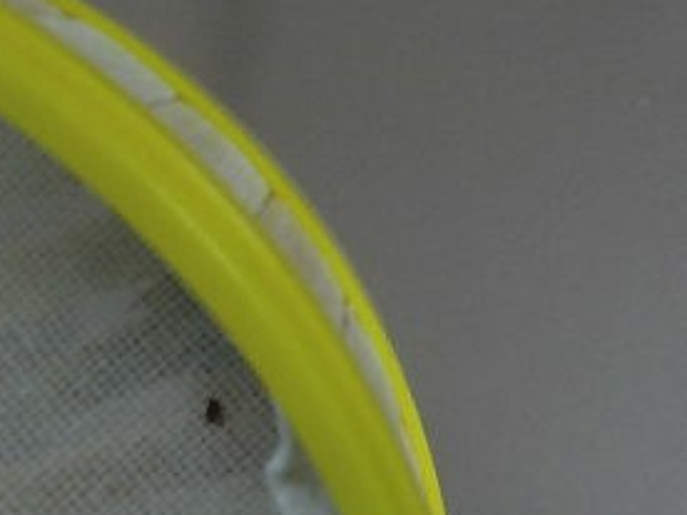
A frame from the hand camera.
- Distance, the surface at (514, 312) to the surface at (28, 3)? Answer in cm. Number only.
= 16.3
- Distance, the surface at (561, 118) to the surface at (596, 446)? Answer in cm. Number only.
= 8.1
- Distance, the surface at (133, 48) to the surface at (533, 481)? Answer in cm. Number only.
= 16.0
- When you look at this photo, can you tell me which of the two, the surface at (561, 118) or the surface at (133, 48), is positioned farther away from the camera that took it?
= surface at (561, 118)
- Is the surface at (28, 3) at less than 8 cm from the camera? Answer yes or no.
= No.
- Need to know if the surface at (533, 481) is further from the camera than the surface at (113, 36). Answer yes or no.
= Yes.
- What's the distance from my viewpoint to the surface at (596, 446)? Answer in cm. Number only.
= 28.2
